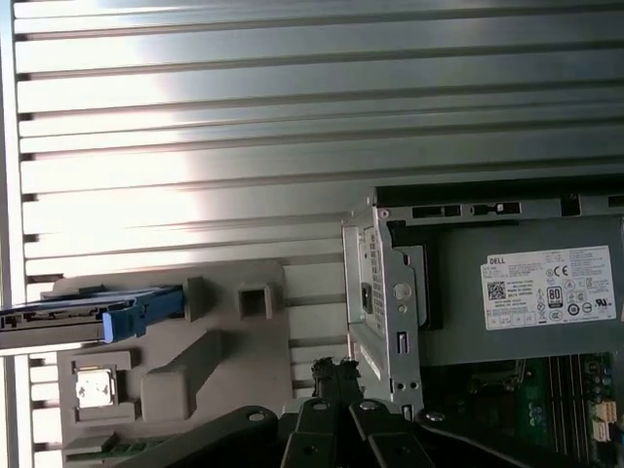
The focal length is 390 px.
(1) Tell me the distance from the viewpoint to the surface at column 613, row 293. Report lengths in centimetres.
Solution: Around 22.0cm.
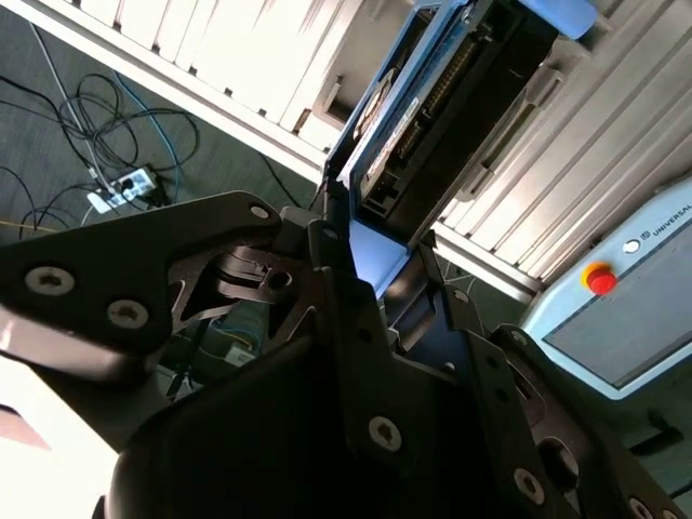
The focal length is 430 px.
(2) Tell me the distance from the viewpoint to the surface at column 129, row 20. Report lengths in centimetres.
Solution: Around 40.9cm.
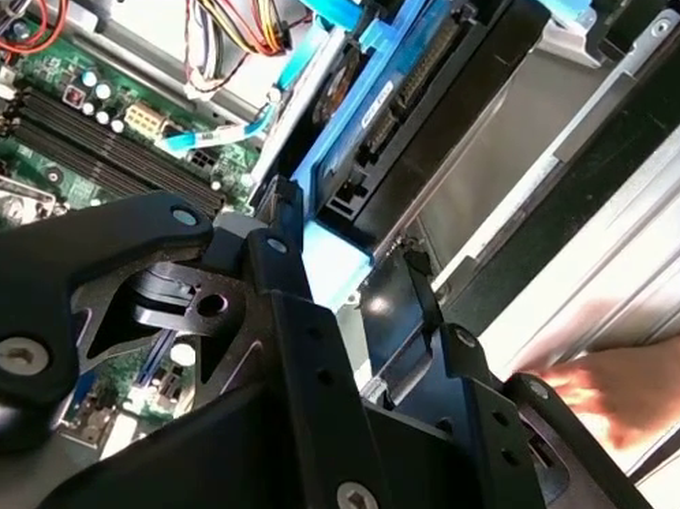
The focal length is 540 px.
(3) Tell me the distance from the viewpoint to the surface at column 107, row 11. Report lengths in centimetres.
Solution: Around 30.4cm.
